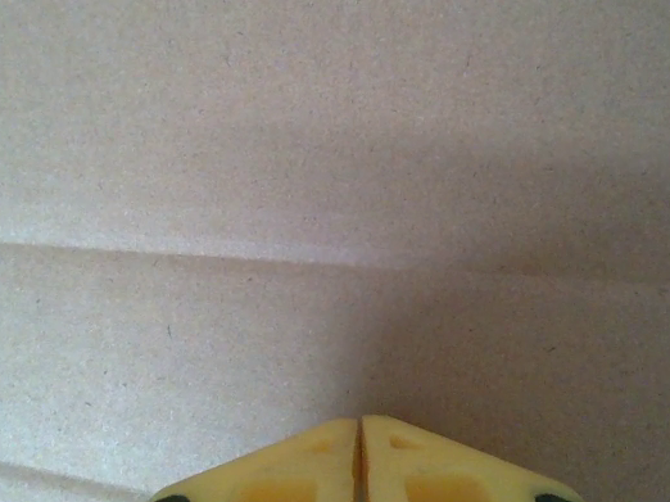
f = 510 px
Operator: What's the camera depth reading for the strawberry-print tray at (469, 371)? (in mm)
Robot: The camera can't see the strawberry-print tray from here.
Operator: pixel (379, 99) vs pixel (472, 464), which is further away
Robot: Pixel (379, 99).
Operator: How far away does the cardboard at (325, 135) sit from the point where this was shot? (in mm)
Robot: Around 99 mm.
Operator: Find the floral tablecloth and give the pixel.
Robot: There isn't a floral tablecloth in this view.
